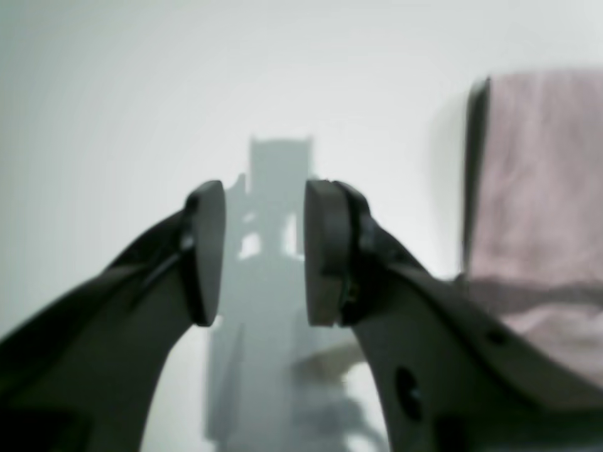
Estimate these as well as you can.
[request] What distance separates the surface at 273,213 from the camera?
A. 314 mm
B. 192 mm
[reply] B
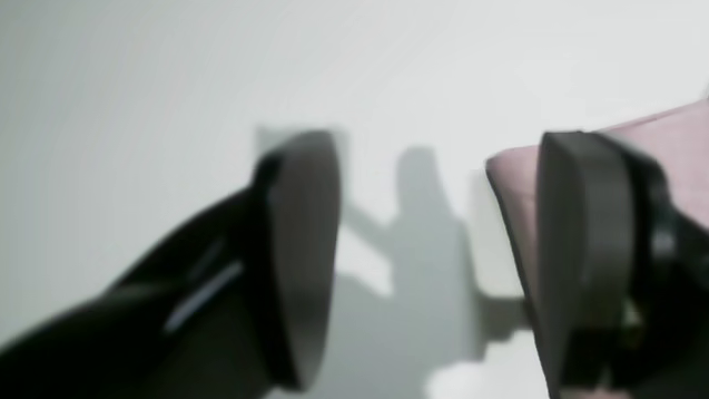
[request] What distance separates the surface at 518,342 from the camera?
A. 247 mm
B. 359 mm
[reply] A
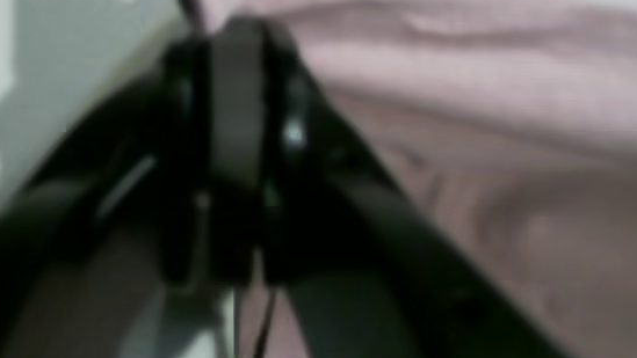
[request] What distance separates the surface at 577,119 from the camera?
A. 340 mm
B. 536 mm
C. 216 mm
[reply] C
